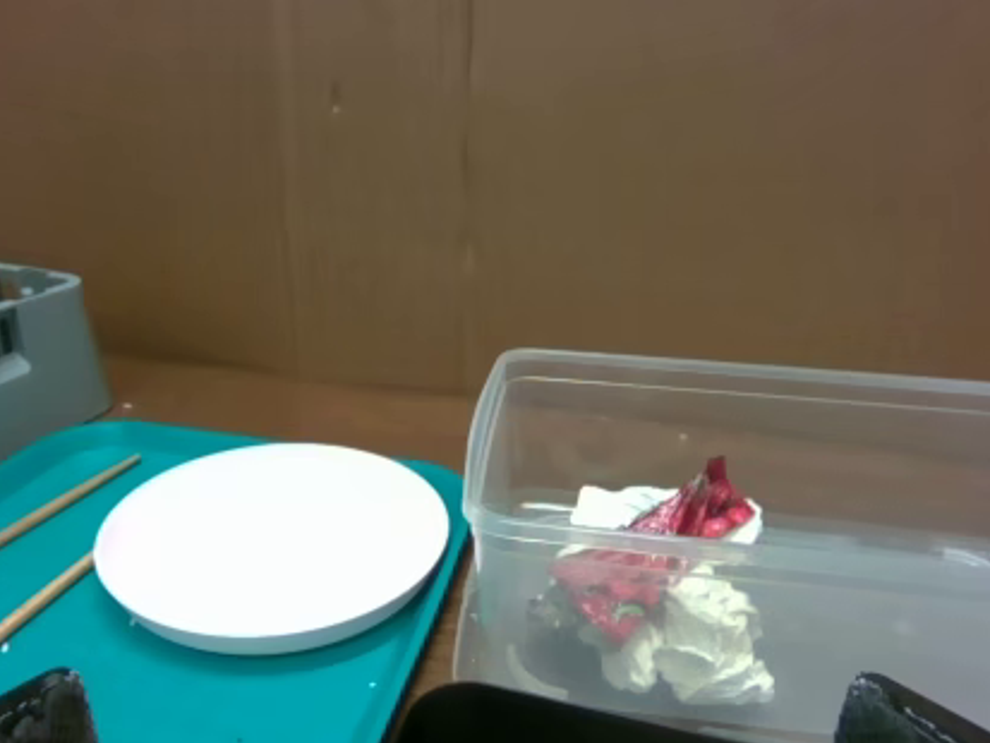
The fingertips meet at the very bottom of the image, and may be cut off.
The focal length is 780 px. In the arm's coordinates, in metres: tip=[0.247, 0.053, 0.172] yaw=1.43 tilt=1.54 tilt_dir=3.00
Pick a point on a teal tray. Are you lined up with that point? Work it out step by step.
Teal tray: at (240, 734)
Where the gripper would land if lowered vertically: below the image
Error right in the image ≈ -0.085 m
Error up in the image ≈ 0.161 m
Image right, in the arm's axes = (cos(yaw), sin(yaw)) = (cos(1.43), sin(1.43)) = (0.140, 0.990)
Image up, in the arm's axes = (-sin(yaw), cos(yaw)) = (-0.990, 0.140)
Move = error right × image right + error up × image up = -0.085 × (0.140, 0.990) + 0.161 × (-0.990, 0.140) = (-0.171, -0.062) m
Target = tip + move = (0.247, 0.053) + (-0.171, -0.062) = (0.076, -0.009) m
Length of the move = √((-0.171)² + (-0.062)²) = 0.182 m
Lined up (within 0.02 m)? 0.182 ≥ 0.02, so no
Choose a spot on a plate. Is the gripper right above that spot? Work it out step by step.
Plate: at (272, 542)
Where the gripper would land if lowered vertically: below the image
Error right in the image ≈ -0.100 m
Error up in the image ≈ 0.291 m
Image right, in the arm's axes = (cos(yaw), sin(yaw)) = (cos(1.43), sin(1.43)) = (0.140, 0.990)
Image up, in the arm's axes = (-sin(yaw), cos(yaw)) = (-0.990, 0.140)
Move = error right × image right + error up × image up = -0.100 × (0.140, 0.990) + 0.291 × (-0.990, 0.140) = (-0.302, -0.058) m
Target = tip + move = (0.247, 0.053) + (-0.302, -0.058) = (-0.055, -0.005) m
Length of the move = √((-0.302)² + (-0.058)²) = 0.308 m
Lined up (within 0.02 m)? 0.308 ≥ 0.02, so no
